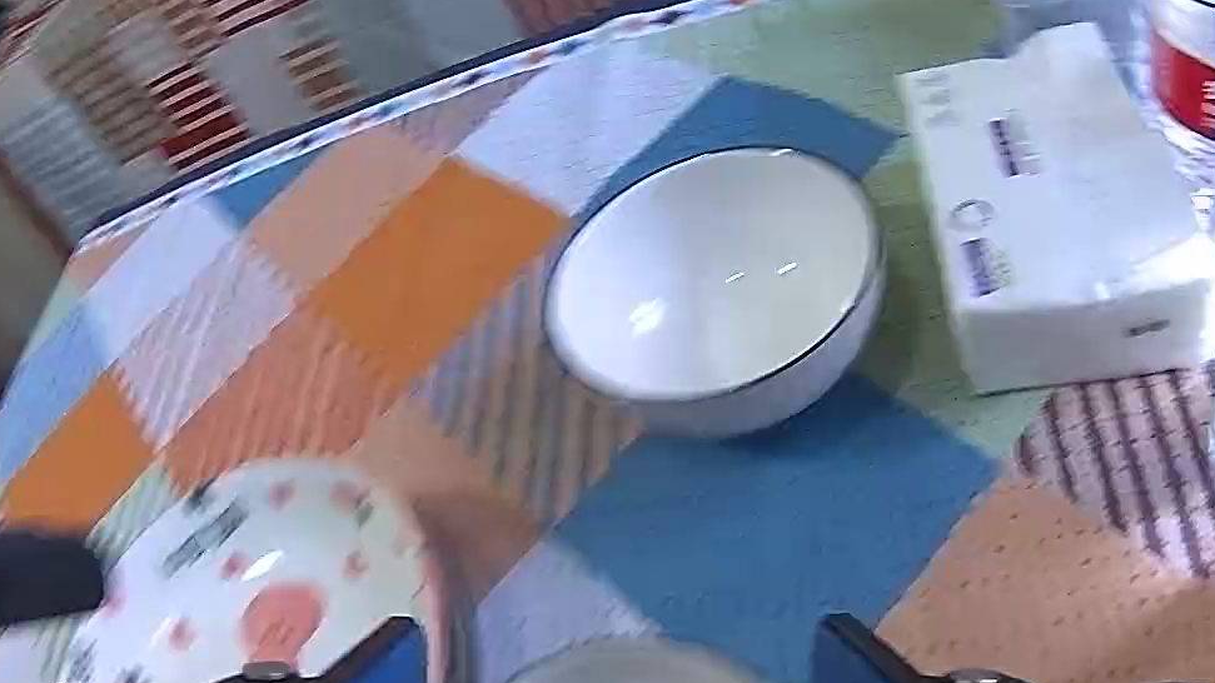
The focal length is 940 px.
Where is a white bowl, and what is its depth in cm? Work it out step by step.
Location: (716, 294)
Edge pixels: (570, 371), (875, 218)
Apparent span = sqrt((875 - 570)^2 + (371 - 218)^2) = 341 px
Real span: about 11.5 cm
Distance = focal length * real span / apparent span = 940 * 11.5 / 341 = 31.7 cm
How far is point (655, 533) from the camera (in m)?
0.333
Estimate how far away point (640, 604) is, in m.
0.319
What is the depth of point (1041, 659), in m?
0.254
